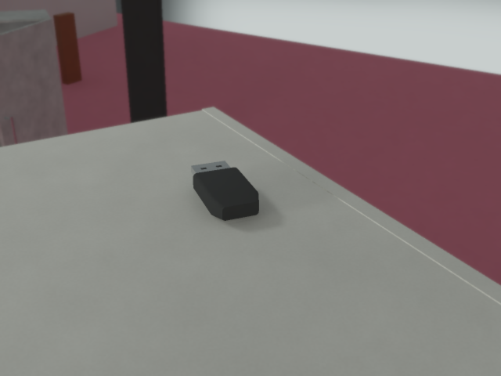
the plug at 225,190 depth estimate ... 19.6cm.
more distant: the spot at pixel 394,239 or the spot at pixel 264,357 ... The spot at pixel 394,239.
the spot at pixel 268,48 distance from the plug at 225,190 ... 488.6cm.
